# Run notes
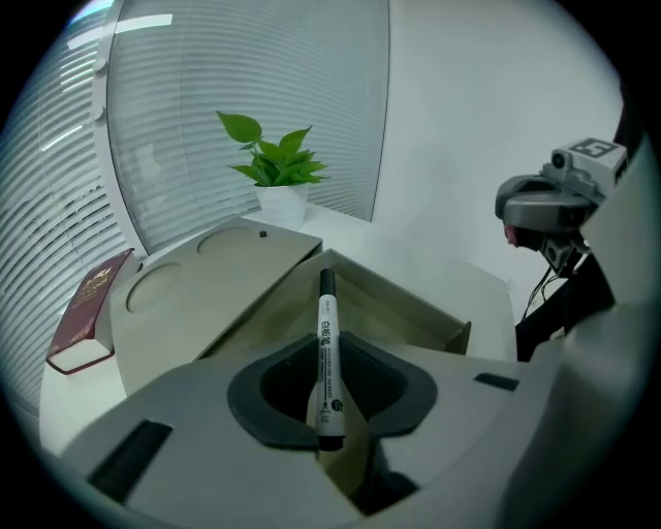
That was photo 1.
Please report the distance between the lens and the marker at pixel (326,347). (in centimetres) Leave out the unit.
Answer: 10.1
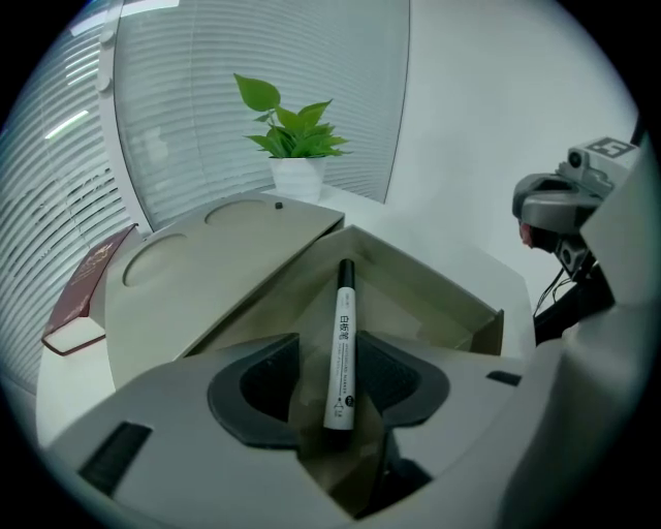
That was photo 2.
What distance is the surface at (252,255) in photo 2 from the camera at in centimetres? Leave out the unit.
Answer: 11.2
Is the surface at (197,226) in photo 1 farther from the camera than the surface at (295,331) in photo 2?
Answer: yes
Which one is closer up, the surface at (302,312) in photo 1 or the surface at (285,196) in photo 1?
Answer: surface at (302,312) in photo 1
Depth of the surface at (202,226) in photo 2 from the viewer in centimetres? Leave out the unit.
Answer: 14.4
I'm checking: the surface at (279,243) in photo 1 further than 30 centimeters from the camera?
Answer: no
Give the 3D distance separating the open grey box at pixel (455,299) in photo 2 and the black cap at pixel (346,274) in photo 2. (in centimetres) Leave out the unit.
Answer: 10.7
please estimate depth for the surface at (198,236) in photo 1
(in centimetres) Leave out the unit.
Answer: 20.1
